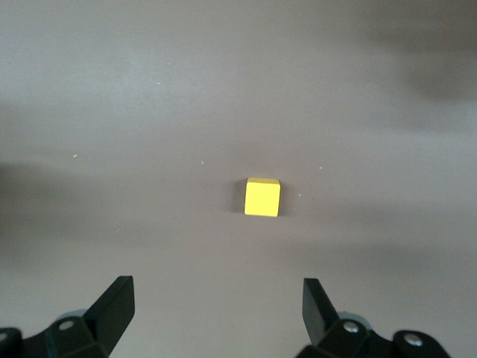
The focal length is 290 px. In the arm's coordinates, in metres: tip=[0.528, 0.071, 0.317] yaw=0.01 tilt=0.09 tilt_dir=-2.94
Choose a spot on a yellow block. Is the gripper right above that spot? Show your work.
Yellow block: pixel (262, 195)
Going straight down, the gripper lands at: (246, 197)
Gap right in the image ≈ 0.023 m
Gap up in the image ≈ 0.003 m
Image right, in the arm's axes = (cos(yaw), sin(yaw)) = (cos(0.01), sin(0.01)) = (1.000, 0.010)
Image up, in the arm's axes = (-sin(yaw), cos(yaw)) = (-0.010, 1.000)
Move = gap right × image right + gap up × image up = 0.023 × (1.000, 0.010) + 0.003 × (-0.010, 1.000) = (0.023, 0.003) m
Target = tip + move = (0.528, 0.071) + (0.023, 0.003) = (0.551, 0.074) m
Length of the move = √(0.023² + 0.003²) = 0.023 m
Lined up (within 0.02 m)? 0.023 ≥ 0.02, so no
